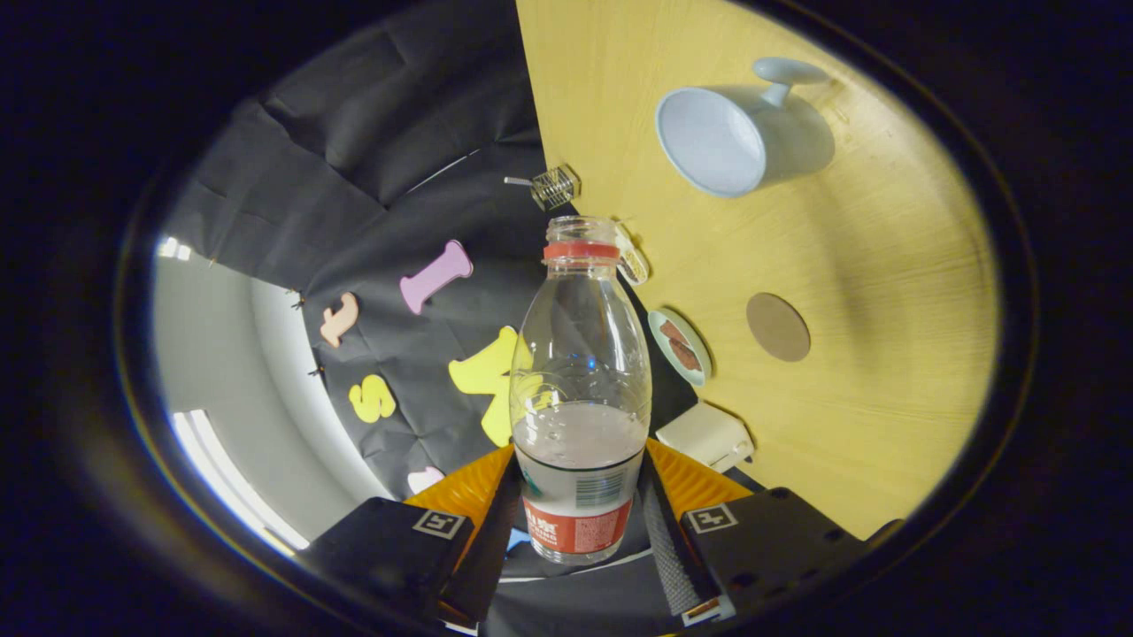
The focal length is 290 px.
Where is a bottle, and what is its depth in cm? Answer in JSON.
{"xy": [580, 361], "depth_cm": 10.0}
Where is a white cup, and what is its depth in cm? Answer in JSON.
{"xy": [745, 138], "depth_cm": 9.4}
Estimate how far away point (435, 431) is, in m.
0.779
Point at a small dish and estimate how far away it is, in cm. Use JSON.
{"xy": [662, 315], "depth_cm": 56.2}
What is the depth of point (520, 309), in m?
0.841
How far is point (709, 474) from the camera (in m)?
0.093
